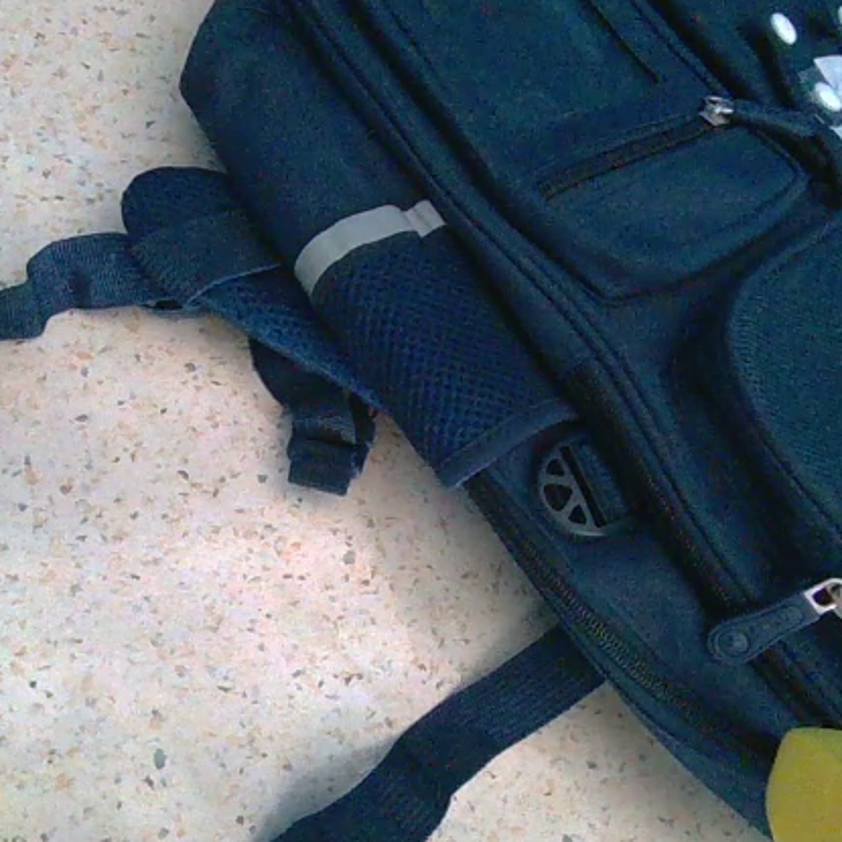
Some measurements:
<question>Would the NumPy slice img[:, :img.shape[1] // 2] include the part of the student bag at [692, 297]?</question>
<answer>No</answer>
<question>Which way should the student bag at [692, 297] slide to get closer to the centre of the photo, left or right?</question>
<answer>Left</answer>
